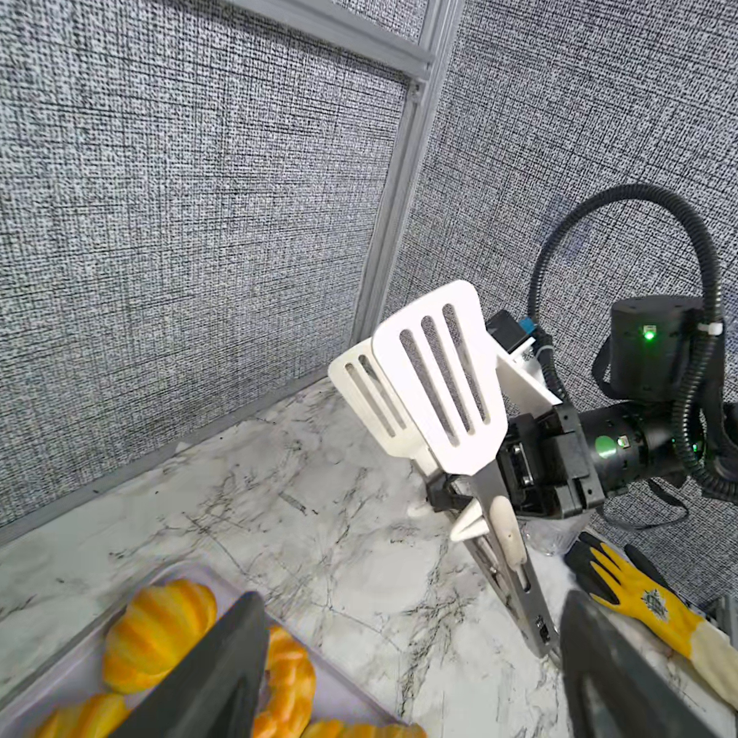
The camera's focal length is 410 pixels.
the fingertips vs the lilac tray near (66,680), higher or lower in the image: higher
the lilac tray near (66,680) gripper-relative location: left by 27.0cm, down by 26.1cm and forward by 12.7cm
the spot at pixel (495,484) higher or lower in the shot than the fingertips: higher
